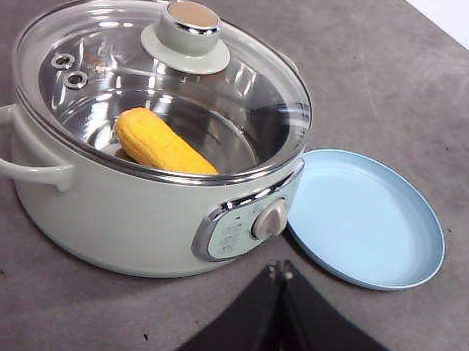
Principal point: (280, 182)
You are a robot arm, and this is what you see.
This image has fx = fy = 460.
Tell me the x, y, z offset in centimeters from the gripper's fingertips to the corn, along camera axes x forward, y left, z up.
[26.9, 11.5, 6.5]
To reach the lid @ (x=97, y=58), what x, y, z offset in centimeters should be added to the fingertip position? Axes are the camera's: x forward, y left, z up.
[28.3, 16.4, 13.9]
